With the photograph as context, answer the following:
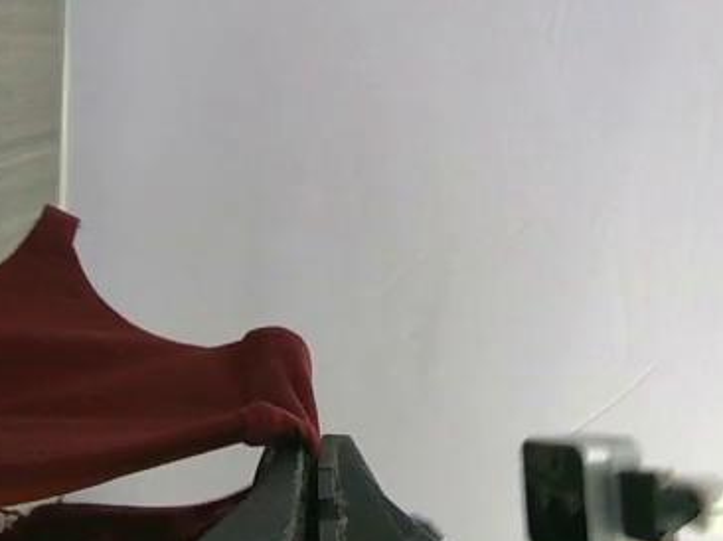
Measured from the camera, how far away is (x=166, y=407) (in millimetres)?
173

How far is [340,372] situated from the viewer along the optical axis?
0.542 metres

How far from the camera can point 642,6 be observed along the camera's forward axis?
480 mm

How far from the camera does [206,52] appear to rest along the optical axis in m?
0.491

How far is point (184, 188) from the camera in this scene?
0.513 m

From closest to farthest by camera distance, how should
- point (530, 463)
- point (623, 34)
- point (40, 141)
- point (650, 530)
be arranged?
1. point (650, 530)
2. point (530, 463)
3. point (40, 141)
4. point (623, 34)

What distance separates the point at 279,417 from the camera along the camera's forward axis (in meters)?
0.150

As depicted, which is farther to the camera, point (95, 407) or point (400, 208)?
point (400, 208)

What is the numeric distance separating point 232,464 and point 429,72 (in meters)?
0.309

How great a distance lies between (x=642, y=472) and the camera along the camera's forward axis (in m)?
0.248

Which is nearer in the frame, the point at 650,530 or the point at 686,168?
the point at 650,530

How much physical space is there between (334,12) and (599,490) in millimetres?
340

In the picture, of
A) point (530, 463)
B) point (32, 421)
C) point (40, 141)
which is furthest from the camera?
point (40, 141)

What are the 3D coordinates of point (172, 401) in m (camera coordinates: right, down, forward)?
(-0.043, 0.030, 0.174)

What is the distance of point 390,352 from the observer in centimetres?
53.8

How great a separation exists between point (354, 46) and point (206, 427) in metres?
0.372

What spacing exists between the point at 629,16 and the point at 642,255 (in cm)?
14.7

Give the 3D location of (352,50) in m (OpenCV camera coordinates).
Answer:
(-0.006, -0.133, 0.490)

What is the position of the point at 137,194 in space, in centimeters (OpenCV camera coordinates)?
(-14.8, -4.9, 51.4)

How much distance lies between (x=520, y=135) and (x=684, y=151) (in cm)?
10.3

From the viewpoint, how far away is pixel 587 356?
20.93 inches

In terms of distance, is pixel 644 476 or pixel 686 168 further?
pixel 686 168

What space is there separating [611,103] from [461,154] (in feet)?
0.315
